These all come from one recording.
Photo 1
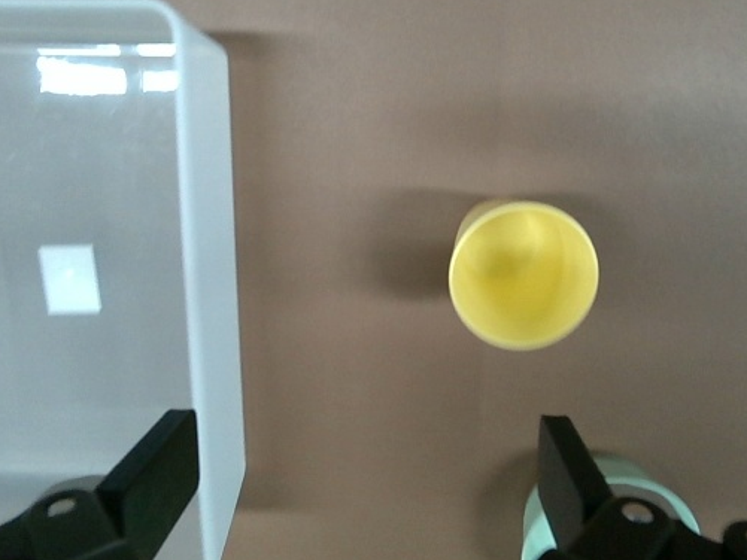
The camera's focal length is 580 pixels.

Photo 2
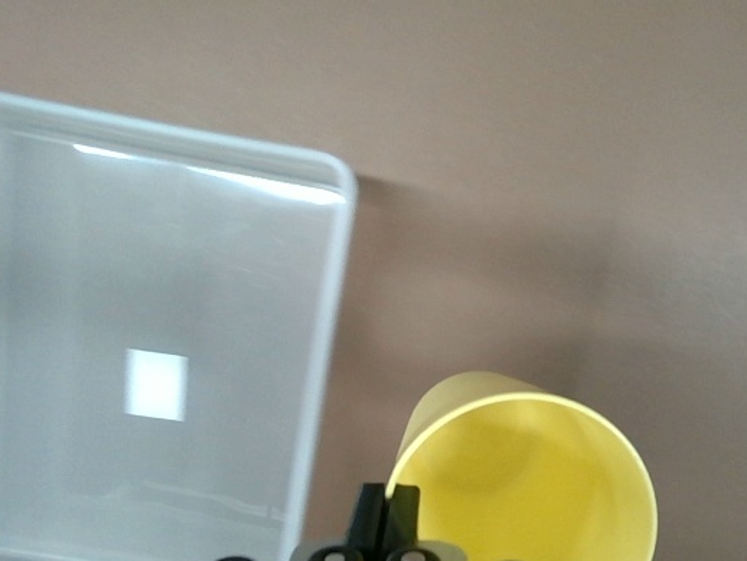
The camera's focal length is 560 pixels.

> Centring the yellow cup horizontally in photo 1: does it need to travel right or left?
Left
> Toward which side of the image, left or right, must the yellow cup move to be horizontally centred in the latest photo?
Left
